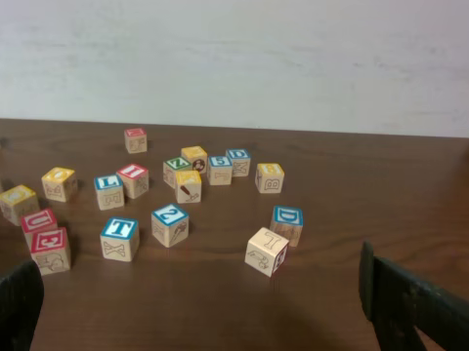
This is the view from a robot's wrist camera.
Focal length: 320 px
Which direction, left or right, do you sweep the ball block at [119, 233] to get it farther from the gripper, as the camera sees it?
Answer:
Left.
A curtain drawn sideways across the camera's view hides the ball block at [119, 233] sooner than the yellow-faced cube at [270, 172]. Was it drawn from the right or left?
Answer:
Left.
